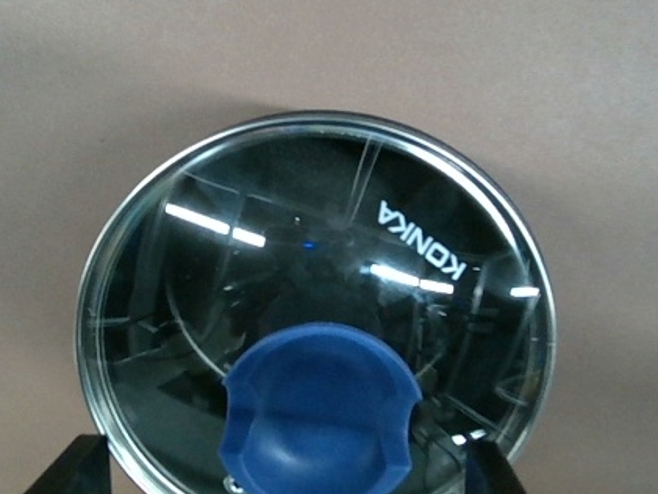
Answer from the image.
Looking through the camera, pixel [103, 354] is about 9 inches away.
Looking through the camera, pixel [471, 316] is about 9 inches away.
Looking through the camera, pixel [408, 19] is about 11 inches away.
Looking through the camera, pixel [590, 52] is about 11 inches away.
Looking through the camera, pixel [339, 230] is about 9 inches away.
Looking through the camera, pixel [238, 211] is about 9 inches away.
